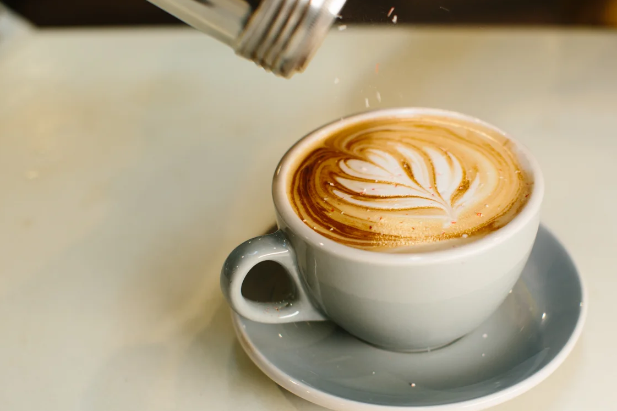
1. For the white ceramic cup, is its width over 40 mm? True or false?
True
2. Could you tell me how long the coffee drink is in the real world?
98 mm
